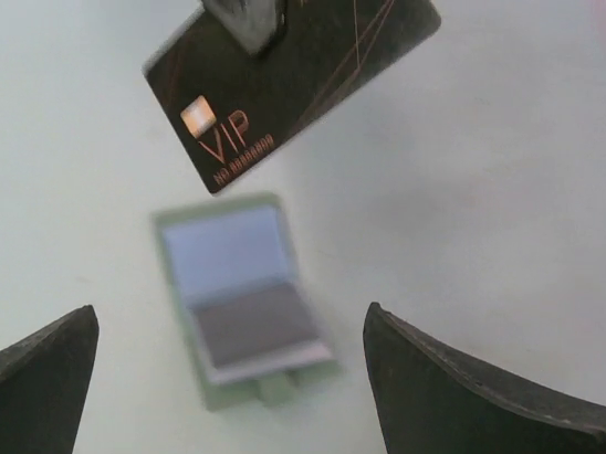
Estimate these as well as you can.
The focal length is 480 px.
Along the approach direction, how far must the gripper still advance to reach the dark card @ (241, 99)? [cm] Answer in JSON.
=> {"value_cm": 5.2}
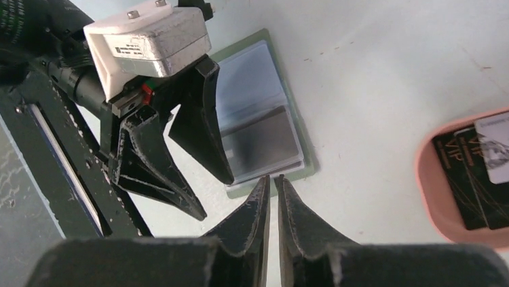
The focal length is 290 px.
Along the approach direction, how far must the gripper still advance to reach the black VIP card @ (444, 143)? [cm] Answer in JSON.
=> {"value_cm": 8.2}
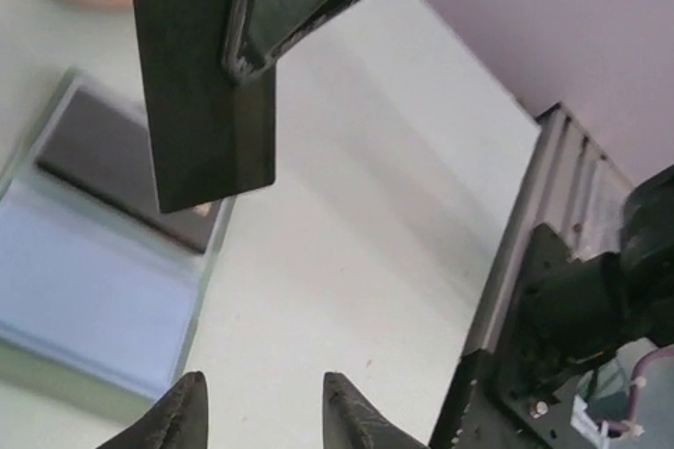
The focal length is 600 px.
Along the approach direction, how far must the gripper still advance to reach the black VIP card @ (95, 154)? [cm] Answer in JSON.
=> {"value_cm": 15.3}
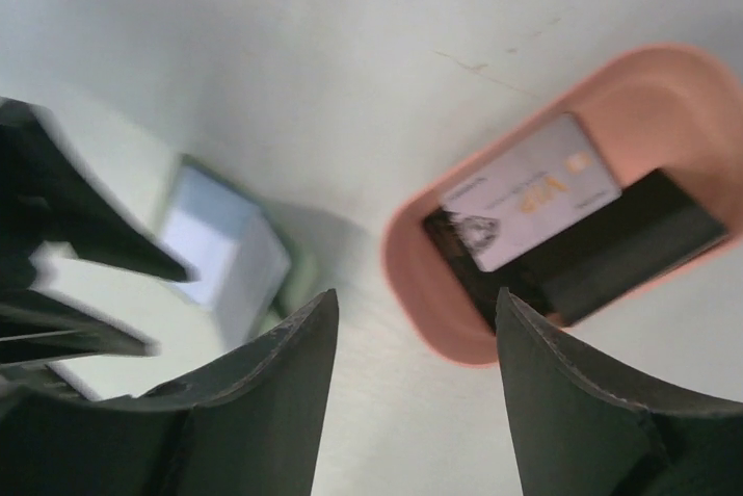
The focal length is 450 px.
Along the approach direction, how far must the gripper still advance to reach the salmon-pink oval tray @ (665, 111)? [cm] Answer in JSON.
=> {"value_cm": 11.8}
